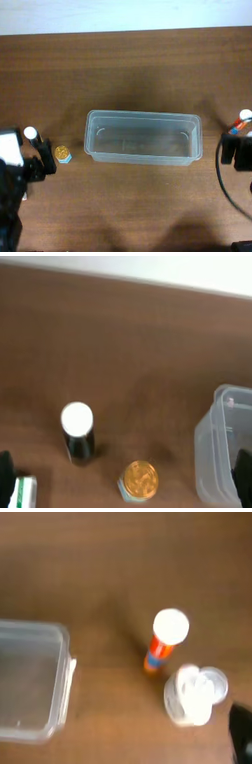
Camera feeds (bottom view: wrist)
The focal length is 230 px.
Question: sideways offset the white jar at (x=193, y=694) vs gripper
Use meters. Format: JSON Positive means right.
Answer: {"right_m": 0.089}

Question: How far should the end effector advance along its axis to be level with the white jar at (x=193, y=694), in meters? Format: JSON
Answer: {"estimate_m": 0.107}

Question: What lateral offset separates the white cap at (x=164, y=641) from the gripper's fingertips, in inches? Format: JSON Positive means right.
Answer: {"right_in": 2.4}

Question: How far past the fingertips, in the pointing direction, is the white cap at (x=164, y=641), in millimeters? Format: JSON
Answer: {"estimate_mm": 128}

